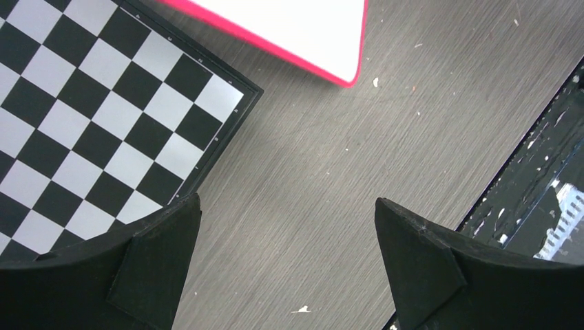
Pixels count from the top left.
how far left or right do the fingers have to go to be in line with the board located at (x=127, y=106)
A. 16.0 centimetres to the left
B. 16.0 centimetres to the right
A
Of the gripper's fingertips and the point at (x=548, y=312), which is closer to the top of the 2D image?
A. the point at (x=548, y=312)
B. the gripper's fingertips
B
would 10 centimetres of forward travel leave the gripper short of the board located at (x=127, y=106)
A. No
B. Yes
B
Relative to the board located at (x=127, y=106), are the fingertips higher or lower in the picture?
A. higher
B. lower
B
